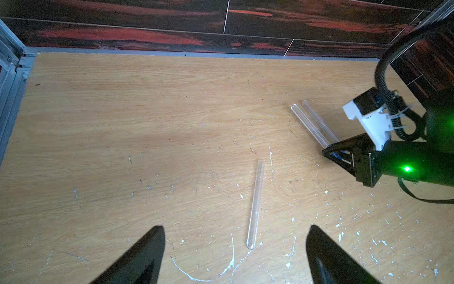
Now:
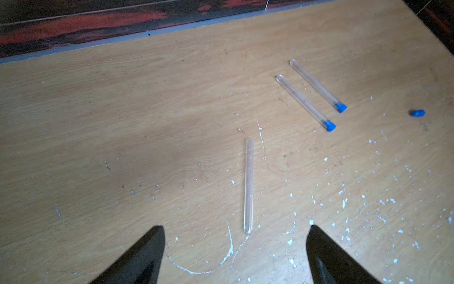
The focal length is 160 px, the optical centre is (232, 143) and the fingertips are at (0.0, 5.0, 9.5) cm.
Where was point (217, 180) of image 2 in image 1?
[227, 192]
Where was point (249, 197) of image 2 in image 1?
[255, 213]
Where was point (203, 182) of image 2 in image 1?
[214, 191]
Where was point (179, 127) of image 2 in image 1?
[200, 138]
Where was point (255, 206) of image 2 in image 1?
[260, 224]
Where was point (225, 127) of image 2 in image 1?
[240, 145]
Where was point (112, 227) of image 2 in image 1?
[123, 217]
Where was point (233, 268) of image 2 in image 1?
[232, 282]
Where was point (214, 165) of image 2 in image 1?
[226, 177]
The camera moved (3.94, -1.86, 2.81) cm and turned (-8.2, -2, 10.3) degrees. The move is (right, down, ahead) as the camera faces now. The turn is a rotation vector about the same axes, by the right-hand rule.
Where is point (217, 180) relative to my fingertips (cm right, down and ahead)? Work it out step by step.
In image 1: (227, 192)
Lens distortion: small
Corrected for the turn = (227, 192) rotated by (8.2, 2, -10.3) degrees = (239, 168)
Shift in x = 239 - 217 = 22 px
Pixels from centre = 239 - 232 = 7 px
Depth = (focal length * move right - pixels from centre * move ahead) / shift = (160 * 3.94 - 7 * 2.81) / 22 = (630.4 - 19.67) / 22 = 610.73 / 22 = 27.8 cm
Right of the camera ≈ -2.6 cm
Down from the camera ≈ 6.1 cm
Offset = (right, down, depth) - fingertips = (-2.6, 6.1, 27.8) - (0.0, 5.0, 9.5) = (-2.6, 1.1, 18.3) cm
Is that point where the fingertips would close? no
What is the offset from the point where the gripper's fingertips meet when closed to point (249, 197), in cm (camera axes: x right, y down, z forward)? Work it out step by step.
In image 1: (255, 213)
Lens distortion: small
Corrected for the turn = (255, 213) rotated by (8.2, 2, -10.3) degrees = (269, 182)
Shift in x = 269 - 249 = 20 px
Pixels from centre = 269 - 232 = 37 px
Depth = (focal length * move right - pixels from centre * move ahead) / shift = (160 * 3.94 - 37 * 2.81) / 20 = (630.4 - 103.97) / 20 = 526.43 / 20 = 26.3 cm
Right of the camera ≈ 2.8 cm
Down from the camera ≈ 8.2 cm
Offset = (right, down, depth) - fingertips = (2.8, 8.2, 26.3) - (0.0, 5.0, 9.5) = (2.8, 3.2, 16.8) cm
Is that point where the fingertips would close? no
